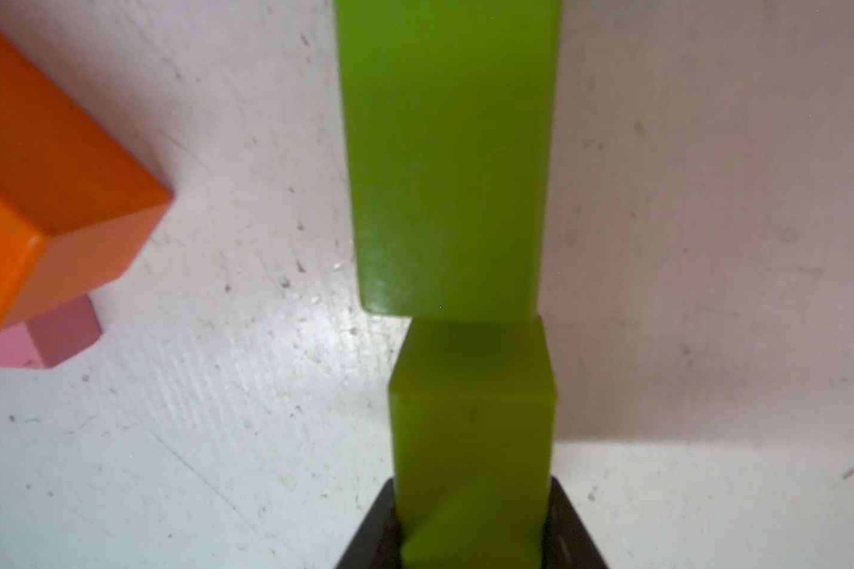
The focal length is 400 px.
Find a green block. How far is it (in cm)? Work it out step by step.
Location: (458, 508)
Endpoints: (395, 474), (549, 472)
Span in the image = sqrt((549 - 395)^2 + (474 - 472)^2) = 154 px
True span ≈ 2.9 cm
Distance from the camera = focal length * true span / span in the image = 400 * 2.9 / 154 = 7.5 cm
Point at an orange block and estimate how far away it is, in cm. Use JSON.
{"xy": [46, 208], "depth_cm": 7.1}
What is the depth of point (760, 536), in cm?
11.4
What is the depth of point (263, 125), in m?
0.085
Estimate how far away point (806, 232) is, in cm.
8.4
